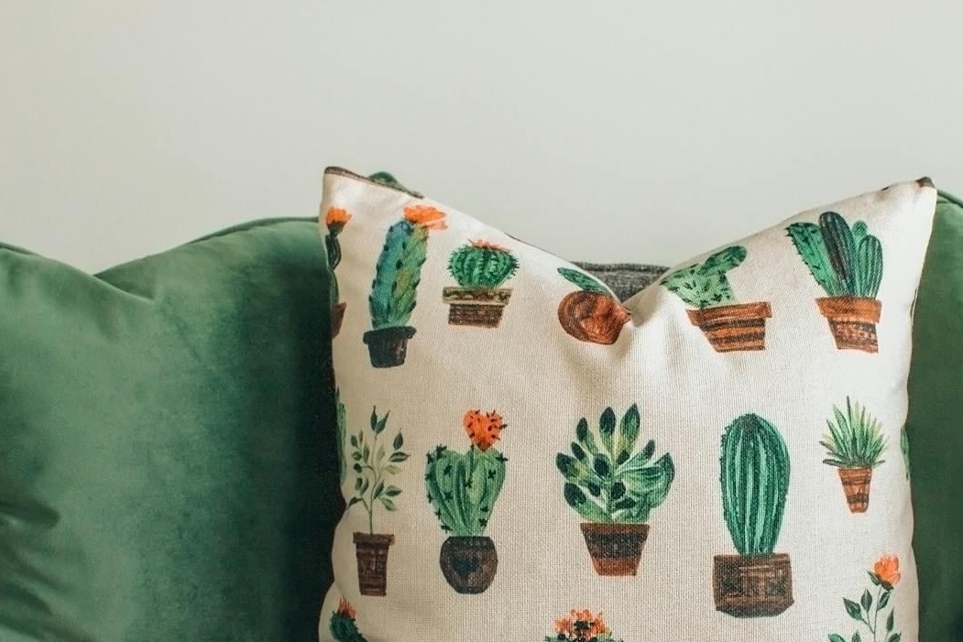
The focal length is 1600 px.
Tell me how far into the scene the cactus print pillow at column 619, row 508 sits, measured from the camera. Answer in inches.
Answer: roughly 44.8 inches
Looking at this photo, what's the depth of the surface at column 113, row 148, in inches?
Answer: roughly 64.4 inches
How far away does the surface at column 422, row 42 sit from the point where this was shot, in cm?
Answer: roughly 159.9 centimetres
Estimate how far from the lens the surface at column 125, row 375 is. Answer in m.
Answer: roughly 1.206 metres
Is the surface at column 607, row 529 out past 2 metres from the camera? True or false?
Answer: false
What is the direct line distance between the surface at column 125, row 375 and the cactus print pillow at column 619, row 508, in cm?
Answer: roughly 39.2 centimetres
